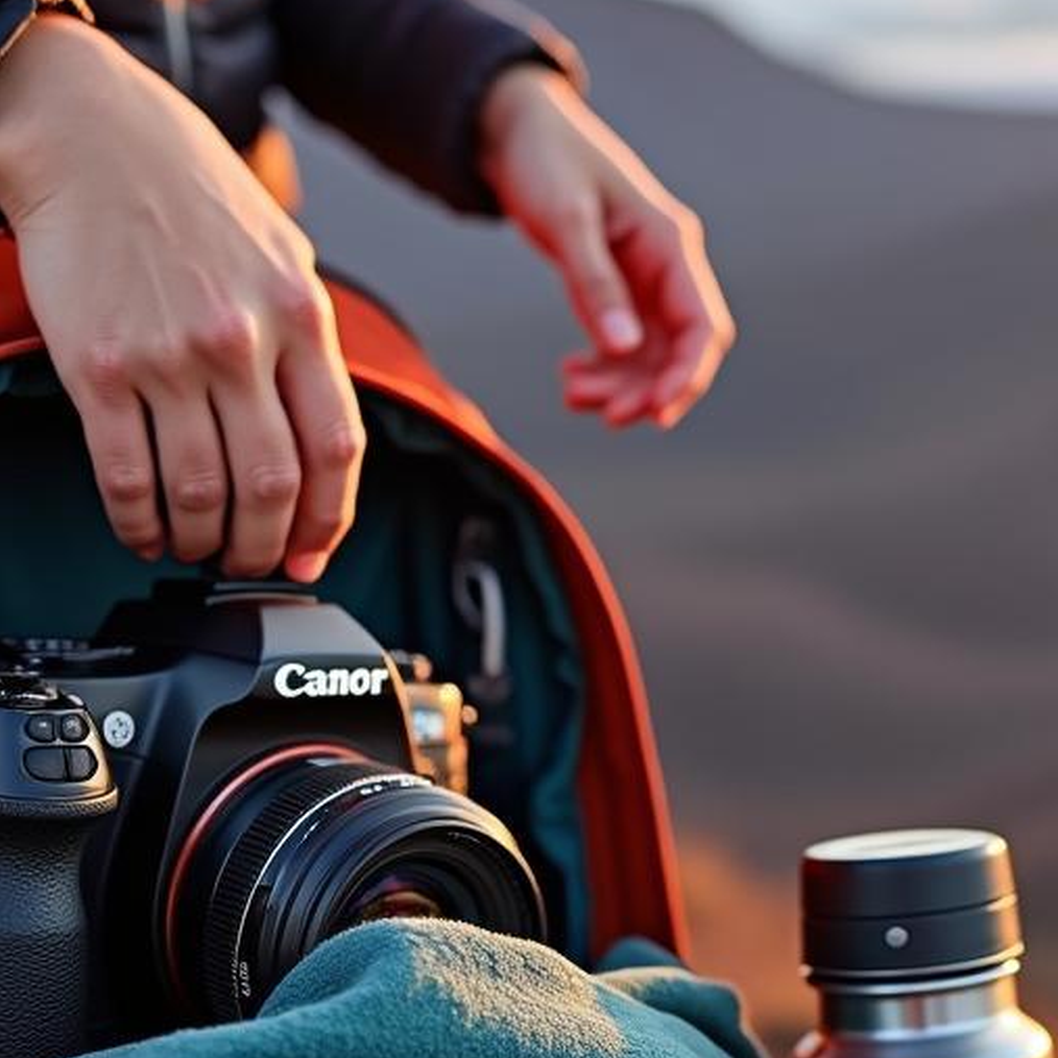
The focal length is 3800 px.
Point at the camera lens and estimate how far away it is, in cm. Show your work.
Position in the image: (330, 873)
Opposite edges: (163, 910), (510, 833)
Size in pixels = √((510 − 163)² + (910 − 833)²) = 355 px
Physical size ≈ 8.4 cm
Distance = focal length × physical size / size in pixels = 3800 × 8.4 / 355 = 89.9 cm
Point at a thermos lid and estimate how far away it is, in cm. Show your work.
Position in the image: (908, 904)
Opposite edges: (802, 910), (1015, 898)
Size in pixels = √((1015 − 802)² + (910 − 898)²) = 213 px
Physical size ≈ 5.2 cm
Distance = focal length × physical size / size in pixels = 3800 × 5.2 / 213 = 92.8 cm
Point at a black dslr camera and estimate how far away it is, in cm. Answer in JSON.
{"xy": [149, 829], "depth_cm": 92.8}
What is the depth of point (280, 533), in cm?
92.5
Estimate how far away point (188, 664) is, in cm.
92.9
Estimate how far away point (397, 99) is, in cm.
116.6
